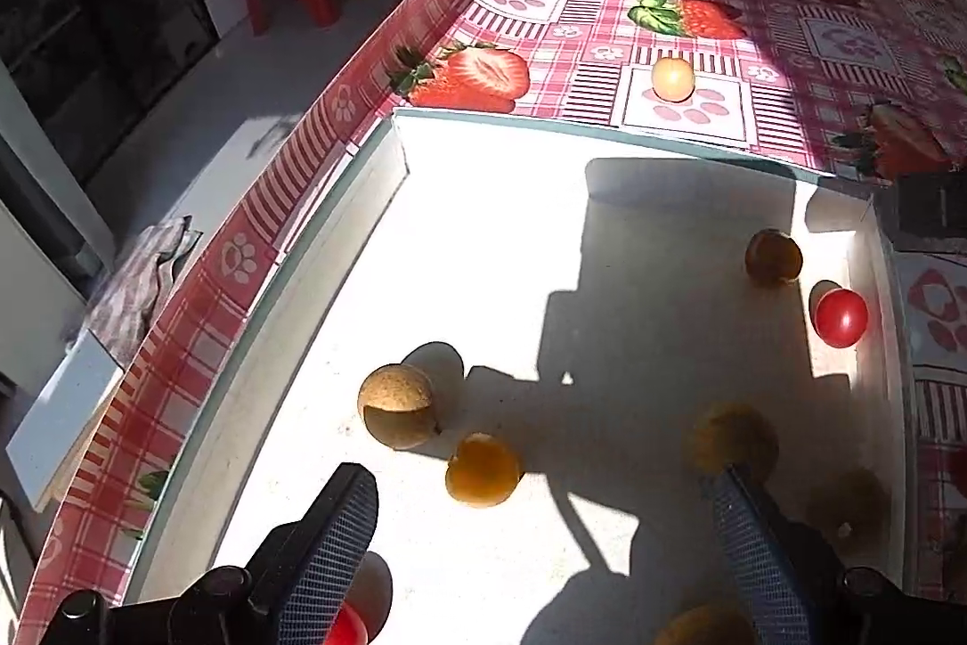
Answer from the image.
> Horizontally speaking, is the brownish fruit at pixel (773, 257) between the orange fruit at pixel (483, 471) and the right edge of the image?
yes
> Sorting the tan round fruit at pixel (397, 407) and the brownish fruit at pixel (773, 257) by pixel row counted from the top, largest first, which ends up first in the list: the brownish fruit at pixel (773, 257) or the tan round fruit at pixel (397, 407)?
the tan round fruit
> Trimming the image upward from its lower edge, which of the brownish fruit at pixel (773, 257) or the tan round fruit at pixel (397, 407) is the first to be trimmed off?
the tan round fruit
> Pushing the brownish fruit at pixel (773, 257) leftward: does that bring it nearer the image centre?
yes
